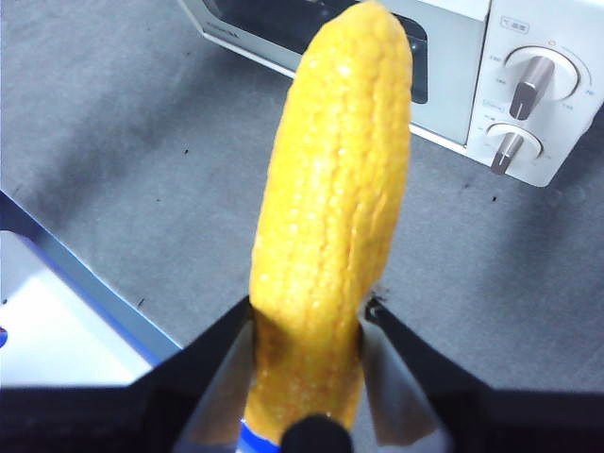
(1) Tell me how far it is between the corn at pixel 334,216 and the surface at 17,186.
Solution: About 50.7 cm apart.
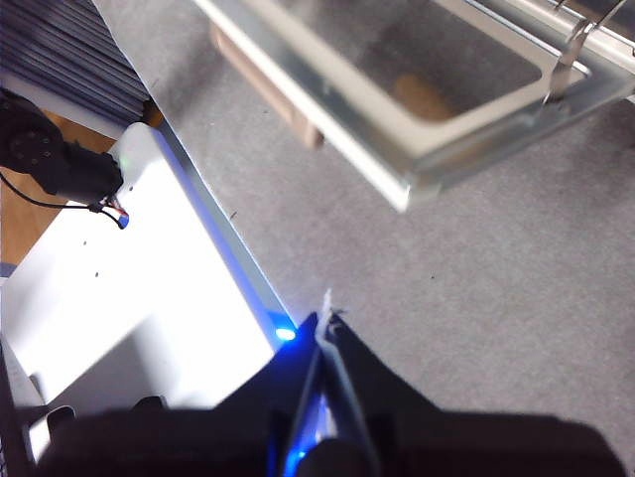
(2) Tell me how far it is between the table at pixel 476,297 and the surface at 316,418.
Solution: About 21.7 cm apart.
